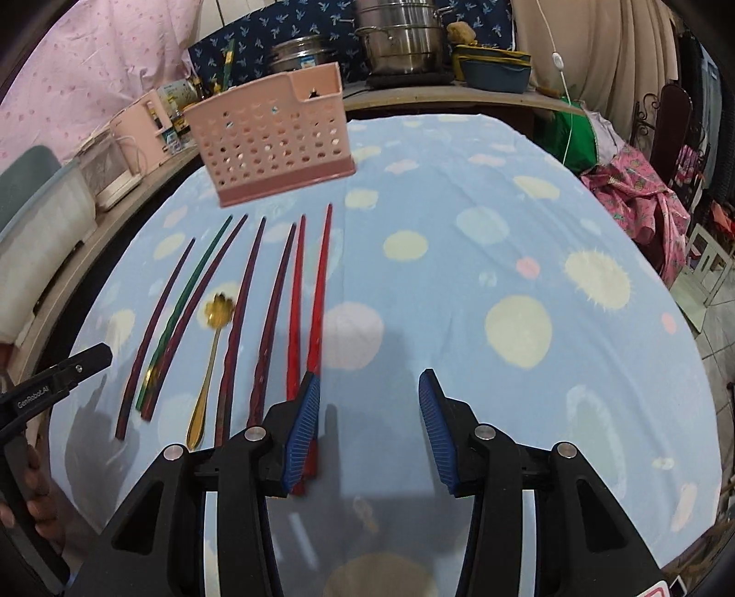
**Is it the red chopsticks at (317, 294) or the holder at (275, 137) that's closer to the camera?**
The red chopsticks

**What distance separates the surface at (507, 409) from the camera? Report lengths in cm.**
~12.9 cm

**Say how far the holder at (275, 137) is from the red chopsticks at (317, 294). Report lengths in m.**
~0.210 m

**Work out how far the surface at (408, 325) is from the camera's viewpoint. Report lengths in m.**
~0.172 m

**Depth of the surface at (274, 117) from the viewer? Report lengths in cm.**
~25.1 cm

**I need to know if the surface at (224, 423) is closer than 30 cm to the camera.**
Yes

